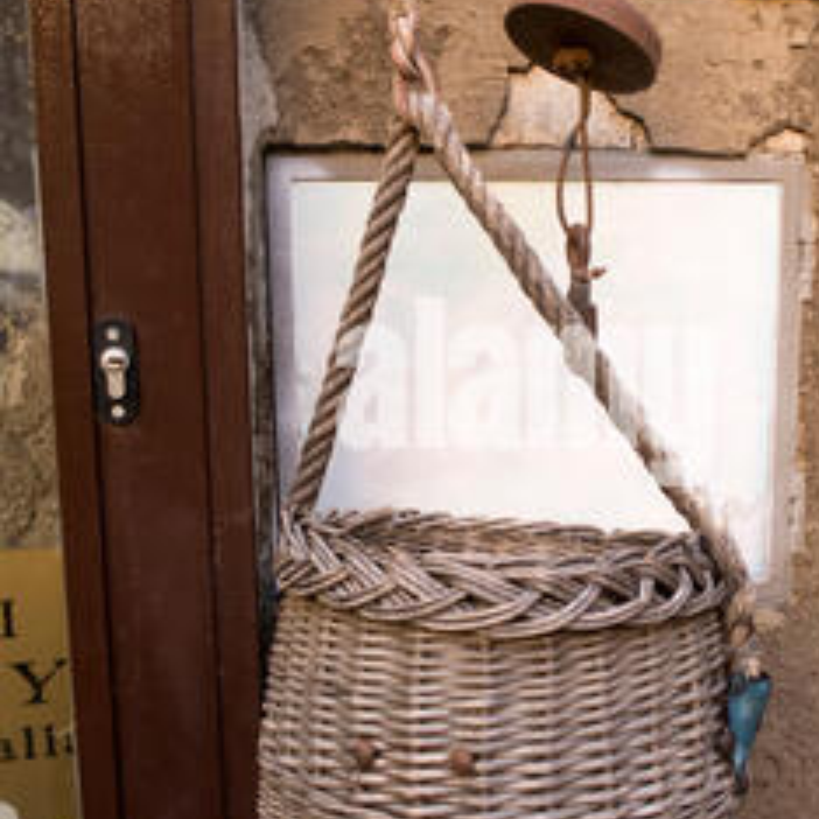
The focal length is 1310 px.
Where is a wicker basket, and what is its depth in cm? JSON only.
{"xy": [498, 719], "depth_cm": 88.0}
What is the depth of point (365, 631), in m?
0.910
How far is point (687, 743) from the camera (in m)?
0.928
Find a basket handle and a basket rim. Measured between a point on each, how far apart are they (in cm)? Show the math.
Basket handle: at (540, 299), depth ~ 89.4 cm
Basket rim: at (495, 572), depth ~ 89.1 cm
Offset in the image plane ~ 18.9 cm
Depth offset = 89.4 - 89.1 = 0.3 cm
Total distance = sqrt(offset in the image plane**2 + depth offset**2) = sqrt(18.9**2 + 0.3**2) = 18.9 cm
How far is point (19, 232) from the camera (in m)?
1.166
